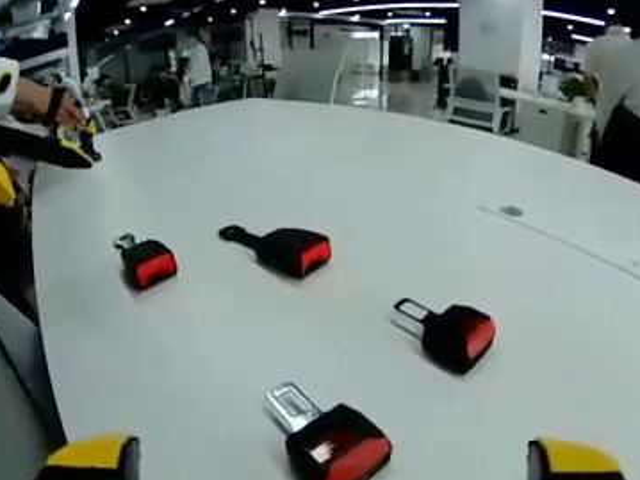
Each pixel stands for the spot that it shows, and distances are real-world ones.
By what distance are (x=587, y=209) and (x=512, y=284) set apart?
359 millimetres

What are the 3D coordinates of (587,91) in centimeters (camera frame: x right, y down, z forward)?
(232.4, -137.2, 250.8)

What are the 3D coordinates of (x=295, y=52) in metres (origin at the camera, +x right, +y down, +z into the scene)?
(-0.130, -0.997, 1.819)

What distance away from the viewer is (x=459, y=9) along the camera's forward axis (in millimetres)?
4783

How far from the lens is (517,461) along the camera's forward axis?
0.19 m

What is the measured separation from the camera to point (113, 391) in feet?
0.81

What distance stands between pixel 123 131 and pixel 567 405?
1.66m

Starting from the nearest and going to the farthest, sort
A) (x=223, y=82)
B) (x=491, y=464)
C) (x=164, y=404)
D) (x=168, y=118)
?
(x=491, y=464) → (x=164, y=404) → (x=168, y=118) → (x=223, y=82)

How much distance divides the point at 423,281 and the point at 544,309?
5.18 inches

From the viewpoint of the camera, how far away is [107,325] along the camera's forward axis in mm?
319

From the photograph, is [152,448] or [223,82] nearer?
[152,448]

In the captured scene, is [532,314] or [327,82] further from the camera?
[327,82]

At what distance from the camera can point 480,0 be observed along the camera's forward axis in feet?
14.50

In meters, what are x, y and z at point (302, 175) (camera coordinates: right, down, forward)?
(-0.032, -0.118, 0.683)

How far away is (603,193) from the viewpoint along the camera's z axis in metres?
0.65

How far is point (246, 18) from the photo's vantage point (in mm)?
6156

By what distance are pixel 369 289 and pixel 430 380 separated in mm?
124

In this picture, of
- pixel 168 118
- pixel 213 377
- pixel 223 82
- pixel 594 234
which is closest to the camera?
pixel 213 377

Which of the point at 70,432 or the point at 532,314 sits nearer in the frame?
the point at 70,432

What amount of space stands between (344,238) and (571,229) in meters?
0.36

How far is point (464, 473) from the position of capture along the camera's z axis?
18.8cm

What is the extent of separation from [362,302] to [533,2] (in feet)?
20.22

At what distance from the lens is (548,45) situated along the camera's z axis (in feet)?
16.17
